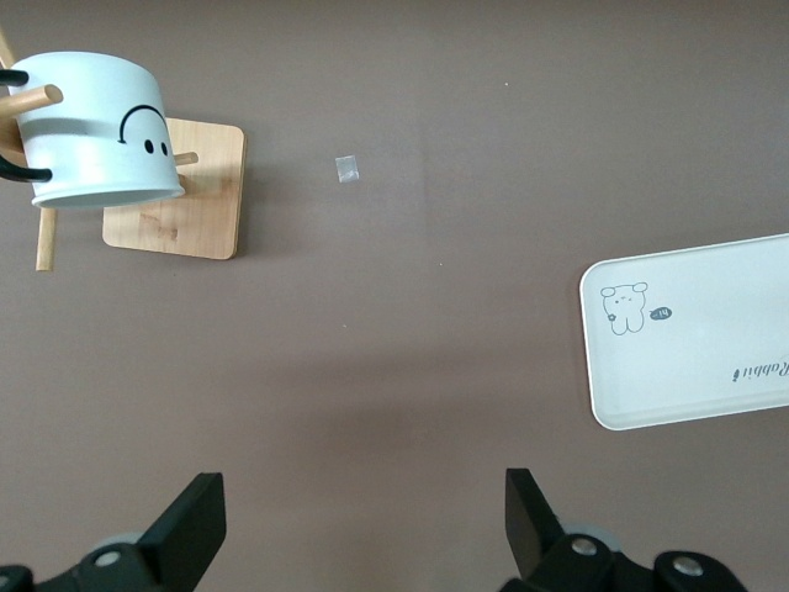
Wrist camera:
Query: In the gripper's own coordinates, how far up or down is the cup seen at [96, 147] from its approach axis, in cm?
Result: 14.7cm up
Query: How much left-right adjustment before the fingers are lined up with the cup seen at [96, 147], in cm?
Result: 18.0cm to the left
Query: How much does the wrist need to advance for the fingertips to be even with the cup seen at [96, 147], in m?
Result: 0.146m
